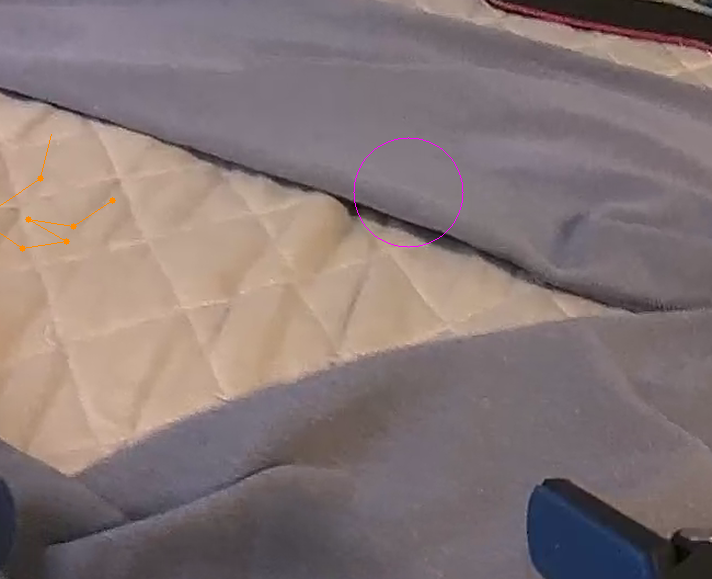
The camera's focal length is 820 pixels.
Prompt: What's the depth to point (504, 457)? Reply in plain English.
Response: 25 centimetres, roughly.

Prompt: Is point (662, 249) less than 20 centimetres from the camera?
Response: Nope

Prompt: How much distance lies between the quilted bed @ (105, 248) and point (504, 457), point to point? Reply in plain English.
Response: Around 17 centimetres, point to point.

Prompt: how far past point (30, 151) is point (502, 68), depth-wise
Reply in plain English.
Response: 8 centimetres, approximately.

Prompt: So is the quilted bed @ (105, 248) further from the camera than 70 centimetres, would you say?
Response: Nope

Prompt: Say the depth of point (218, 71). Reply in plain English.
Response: Depth: 39 centimetres.

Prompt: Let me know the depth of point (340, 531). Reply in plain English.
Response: About 23 centimetres from the camera.

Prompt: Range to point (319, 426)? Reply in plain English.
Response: It's 25 centimetres away.

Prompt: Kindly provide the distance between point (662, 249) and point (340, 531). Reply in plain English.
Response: The distance is about 18 centimetres.

